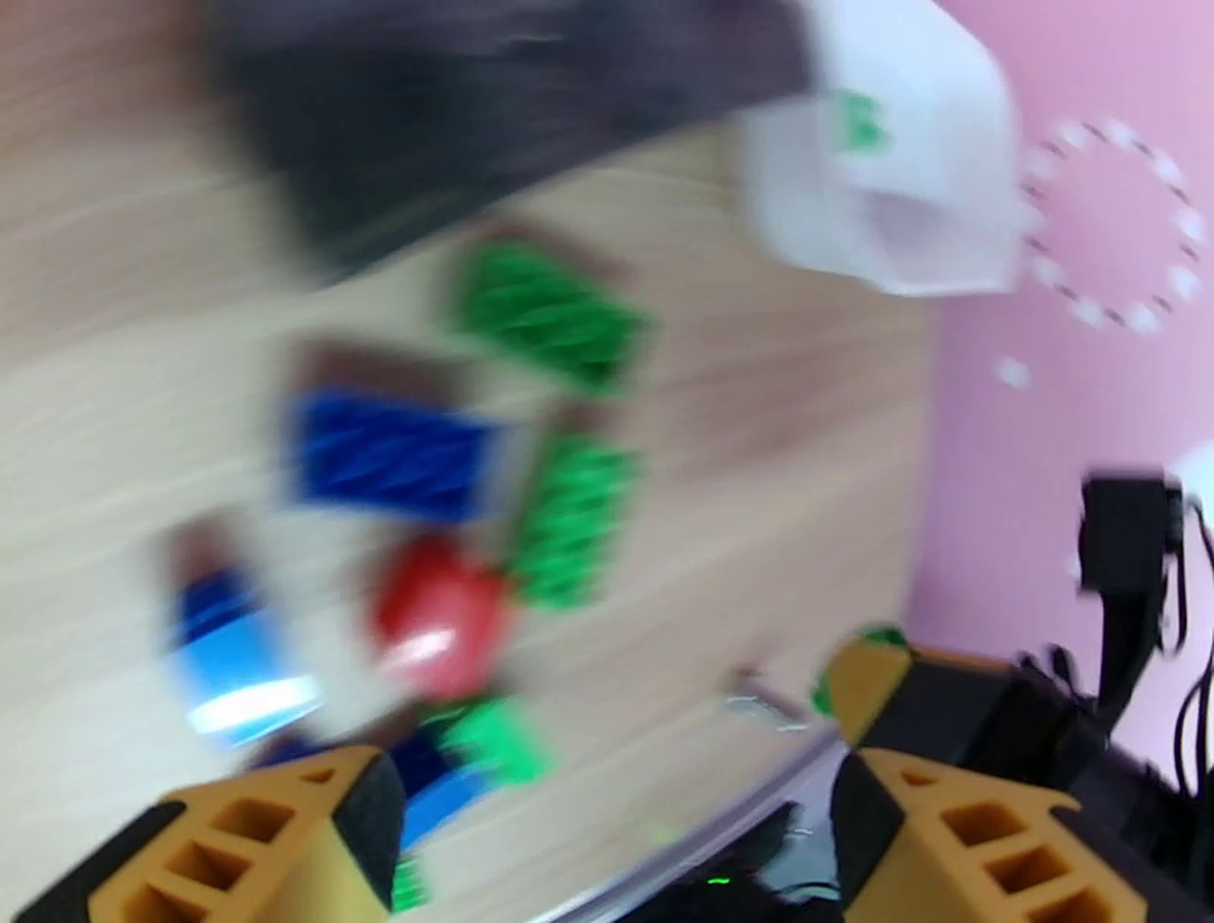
The physical width of the green lego at x=524, y=305 comes out to 3.1 centimeters.
The physical width of the red lego at x=440, y=620 comes out to 4.2 centimeters.
In camera coordinates, the red lego at x=440, y=620 has a depth of 18.6 centimeters.
Measured point to point, the green lego at x=524, y=305 and the red lego at x=440, y=620 are 9.9 centimeters apart.
